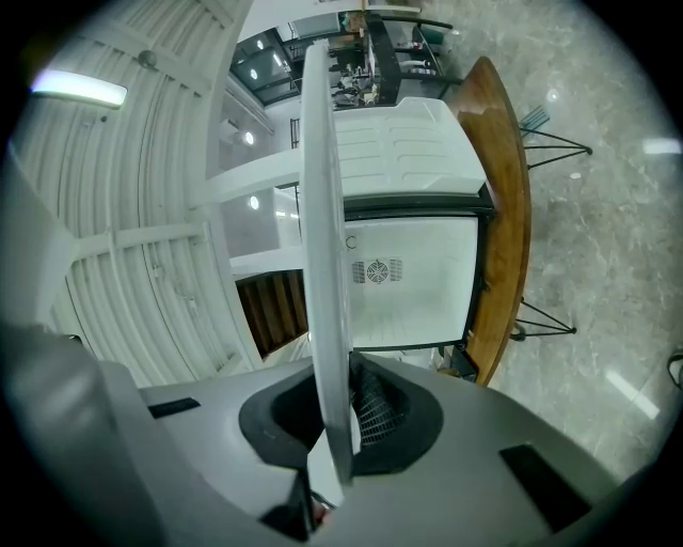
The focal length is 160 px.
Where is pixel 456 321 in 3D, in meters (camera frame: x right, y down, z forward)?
(0.378, 0.161, 0.466)

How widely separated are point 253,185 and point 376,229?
134.9 cm

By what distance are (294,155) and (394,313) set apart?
1.36m

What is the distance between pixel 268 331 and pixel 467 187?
283.0 cm

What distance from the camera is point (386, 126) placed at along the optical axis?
1.144ft

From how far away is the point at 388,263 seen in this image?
1.973 feet

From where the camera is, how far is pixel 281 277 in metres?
2.56

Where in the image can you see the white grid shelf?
(323, 214)

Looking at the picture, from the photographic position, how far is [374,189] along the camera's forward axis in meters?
0.32

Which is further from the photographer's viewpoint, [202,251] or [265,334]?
[265,334]

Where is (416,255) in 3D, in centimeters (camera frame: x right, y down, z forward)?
(27.8, -6.6, 58.1)

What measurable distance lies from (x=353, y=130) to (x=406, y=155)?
17.3 cm

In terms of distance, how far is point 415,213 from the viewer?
0.32 meters

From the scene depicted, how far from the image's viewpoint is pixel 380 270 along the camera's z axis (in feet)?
2.00

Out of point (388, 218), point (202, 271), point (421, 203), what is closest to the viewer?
point (421, 203)

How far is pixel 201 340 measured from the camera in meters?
1.40

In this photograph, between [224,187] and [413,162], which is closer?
[413,162]

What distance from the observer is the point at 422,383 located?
2.54 inches
